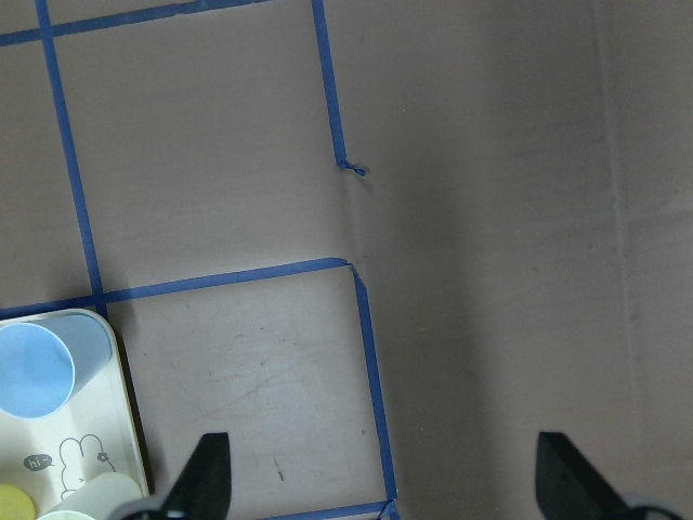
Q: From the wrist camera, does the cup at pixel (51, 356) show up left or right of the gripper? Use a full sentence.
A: The cup at pixel (51, 356) is positioned to the gripper's left.
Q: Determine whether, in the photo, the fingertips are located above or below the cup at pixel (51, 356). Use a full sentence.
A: The fingertips appear below the cup at pixel (51, 356) in the photo.
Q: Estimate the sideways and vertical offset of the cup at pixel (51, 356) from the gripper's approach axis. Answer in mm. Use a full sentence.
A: The in-plane displacement from the gripper axis to the cup at pixel (51, 356) amounts to 287 millimetres left and 63 millimetres down.
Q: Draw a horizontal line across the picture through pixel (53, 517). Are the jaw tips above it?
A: Yes.
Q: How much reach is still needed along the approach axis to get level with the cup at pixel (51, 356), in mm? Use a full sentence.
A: Moving straight along its axis, the tool tip reaches the level of the cup at pixel (51, 356) after 291 millimetres.
